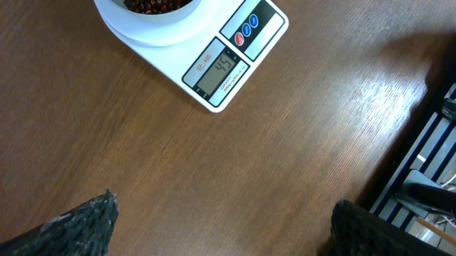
fingertips → the scale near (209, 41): 9.0 inches.
